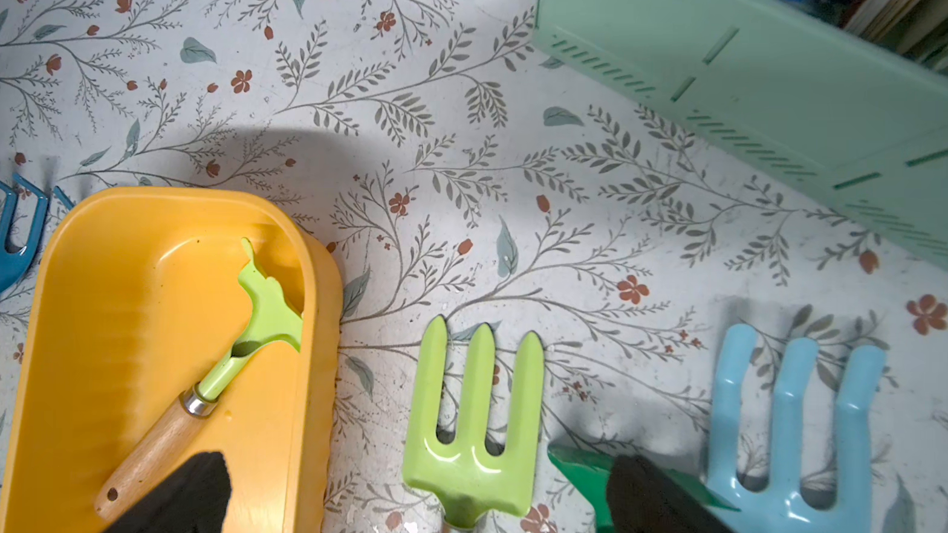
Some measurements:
Euclidean distance to the hand rake at (262,321) from fingertips (mm) = 191
remaining stroke from fingertips to the mustard-yellow storage box at (86,290) (mm) = 140
the mustard-yellow storage box at (86,290) side relative to gripper (left/right) = left
